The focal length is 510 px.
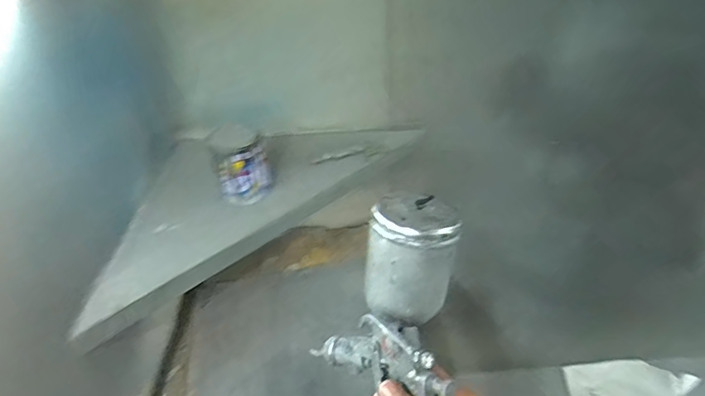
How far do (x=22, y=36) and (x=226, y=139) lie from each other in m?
0.359

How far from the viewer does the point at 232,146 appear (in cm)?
97.7

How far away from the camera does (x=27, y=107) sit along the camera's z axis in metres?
0.762

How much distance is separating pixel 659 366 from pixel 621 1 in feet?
4.138

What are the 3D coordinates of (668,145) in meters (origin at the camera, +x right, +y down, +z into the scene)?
(0.929, -0.155, 1.488)

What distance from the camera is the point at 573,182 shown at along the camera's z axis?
178.7cm

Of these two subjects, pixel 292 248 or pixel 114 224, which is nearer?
pixel 114 224

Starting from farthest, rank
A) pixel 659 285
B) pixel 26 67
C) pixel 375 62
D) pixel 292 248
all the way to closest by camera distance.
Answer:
pixel 659 285
pixel 292 248
pixel 375 62
pixel 26 67

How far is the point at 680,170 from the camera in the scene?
1527mm

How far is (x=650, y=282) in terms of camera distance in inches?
72.09

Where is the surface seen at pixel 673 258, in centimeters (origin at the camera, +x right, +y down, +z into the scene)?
(110.1, 20.6, 173.9)

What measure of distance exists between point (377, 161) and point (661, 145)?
929 mm

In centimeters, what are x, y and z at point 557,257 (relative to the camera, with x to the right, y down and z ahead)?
(71.1, 20.5, 175.6)

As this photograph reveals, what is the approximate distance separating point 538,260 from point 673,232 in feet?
1.458

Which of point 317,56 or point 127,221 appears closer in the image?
point 127,221

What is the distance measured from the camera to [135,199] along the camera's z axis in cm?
104.0

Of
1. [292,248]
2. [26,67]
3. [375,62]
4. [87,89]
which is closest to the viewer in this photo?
[26,67]

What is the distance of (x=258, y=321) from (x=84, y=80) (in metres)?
0.604

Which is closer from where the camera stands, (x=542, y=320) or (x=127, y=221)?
(x=127, y=221)

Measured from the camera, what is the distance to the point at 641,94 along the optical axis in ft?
4.787

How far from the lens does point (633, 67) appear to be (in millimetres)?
1430

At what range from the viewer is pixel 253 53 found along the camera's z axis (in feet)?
3.914

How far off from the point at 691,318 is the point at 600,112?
85.1cm
